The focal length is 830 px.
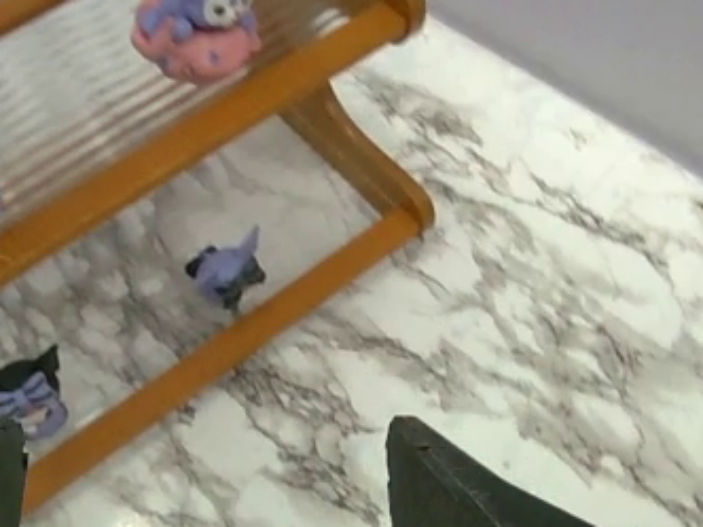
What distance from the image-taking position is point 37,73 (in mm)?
416

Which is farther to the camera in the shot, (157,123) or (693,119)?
(693,119)

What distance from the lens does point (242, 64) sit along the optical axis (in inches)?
15.46

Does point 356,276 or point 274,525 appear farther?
point 356,276

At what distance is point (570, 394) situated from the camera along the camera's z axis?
505mm

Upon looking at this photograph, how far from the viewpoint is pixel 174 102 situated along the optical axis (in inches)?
15.61

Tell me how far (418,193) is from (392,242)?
0.033 metres

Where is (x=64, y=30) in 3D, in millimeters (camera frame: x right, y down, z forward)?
(-149, -121, 425)

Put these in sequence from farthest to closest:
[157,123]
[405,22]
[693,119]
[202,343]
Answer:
[693,119], [202,343], [405,22], [157,123]

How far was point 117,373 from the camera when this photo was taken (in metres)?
0.482

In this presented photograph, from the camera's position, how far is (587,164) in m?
0.596

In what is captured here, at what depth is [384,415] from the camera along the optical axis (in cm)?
48.6

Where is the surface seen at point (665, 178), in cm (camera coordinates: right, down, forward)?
(20.8, -5.5, 59.5)

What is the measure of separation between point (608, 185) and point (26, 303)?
1.281 feet

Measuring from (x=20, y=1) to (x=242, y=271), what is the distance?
0.601 ft

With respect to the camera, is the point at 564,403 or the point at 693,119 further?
the point at 693,119

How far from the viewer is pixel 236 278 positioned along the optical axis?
1.510ft

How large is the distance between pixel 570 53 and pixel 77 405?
40.7 centimetres

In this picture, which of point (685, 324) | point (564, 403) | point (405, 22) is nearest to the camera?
point (405, 22)

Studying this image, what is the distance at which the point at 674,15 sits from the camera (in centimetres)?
54.1

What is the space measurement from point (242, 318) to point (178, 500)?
0.111m

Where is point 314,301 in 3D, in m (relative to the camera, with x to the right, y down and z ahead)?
(-0.023, 0.023, 0.497)

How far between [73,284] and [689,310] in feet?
1.260
